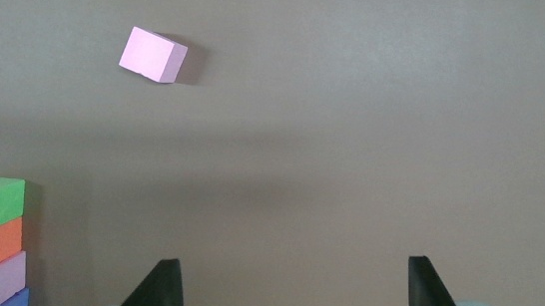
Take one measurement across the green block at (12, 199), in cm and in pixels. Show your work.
True size ≈ 6.5 cm
Opposite edges: (12, 178), (12, 219)
Size in the image = 219 − 178 = 41 px
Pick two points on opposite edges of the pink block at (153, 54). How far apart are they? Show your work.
True size ≈ 6.2 cm
Opposite edges: (144, 76), (161, 36)
Size in the image = √((161 − 144)² + (76 − 36)²) = 43 px
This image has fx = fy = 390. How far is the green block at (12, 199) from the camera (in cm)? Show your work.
Distance from the camera = focal length × true size ÷ size in the image = 390 × 6.5 ÷ 41 = 61.8 cm
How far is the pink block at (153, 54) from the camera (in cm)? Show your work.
Distance from the camera = focal length × true size ÷ size in the image = 390 × 6.2 ÷ 43 = 56.2 cm
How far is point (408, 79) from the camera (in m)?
0.601
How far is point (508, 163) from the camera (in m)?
0.616
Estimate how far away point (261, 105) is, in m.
0.608
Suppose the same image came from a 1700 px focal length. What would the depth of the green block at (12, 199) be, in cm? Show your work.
Distance from the camera = focal length × true size ÷ size in the image = 1700 × 6.5 ÷ 41 = 269.5 cm
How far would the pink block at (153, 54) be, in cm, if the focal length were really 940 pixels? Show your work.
Distance from the camera = focal length × true size ÷ size in the image = 940 × 6.2 ÷ 43 = 135.5 cm
